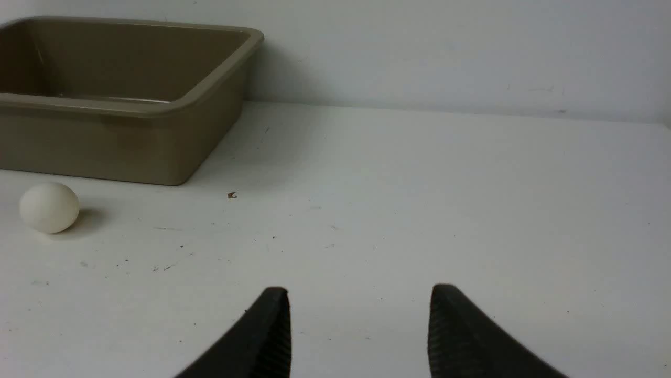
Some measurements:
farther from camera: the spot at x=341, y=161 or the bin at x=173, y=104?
Of the spot at x=341, y=161 and the bin at x=173, y=104, the one with the larger depth is the spot at x=341, y=161.
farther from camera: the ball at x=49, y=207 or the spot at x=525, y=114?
Of the ball at x=49, y=207 and the spot at x=525, y=114, the one with the larger depth is the spot at x=525, y=114.
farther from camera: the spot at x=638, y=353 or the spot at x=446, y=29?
Of the spot at x=638, y=353 and the spot at x=446, y=29, the one with the larger depth is the spot at x=446, y=29.
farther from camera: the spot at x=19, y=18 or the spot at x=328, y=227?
Of the spot at x=19, y=18 and the spot at x=328, y=227, the one with the larger depth is the spot at x=19, y=18.
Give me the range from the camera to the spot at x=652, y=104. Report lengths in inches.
The z-distance from the camera to the spot at x=652, y=104 is 22.0 in.
